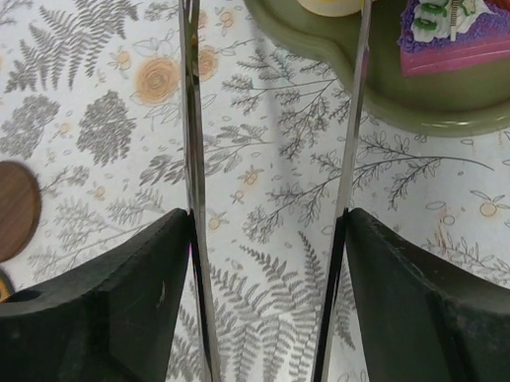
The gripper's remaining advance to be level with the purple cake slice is 12 centimeters.
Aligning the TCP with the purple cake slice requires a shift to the right.
